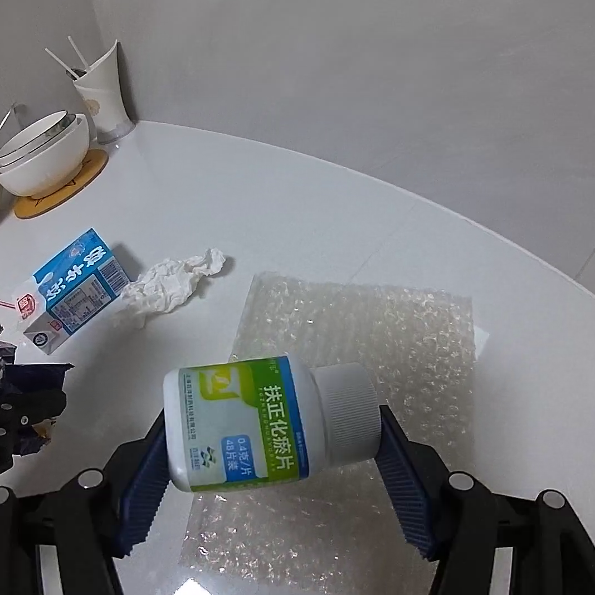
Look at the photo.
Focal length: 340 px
Query: Would you mind estimating how wide the white pill bottle is in centimetres? Reply in plain English.
Result: That'd be about 3.8 centimetres.
Query: the white pill bottle or the white tissue located at [161, 288] nearer to camera
Reply in plain English.
Result: Should be the white pill bottle.
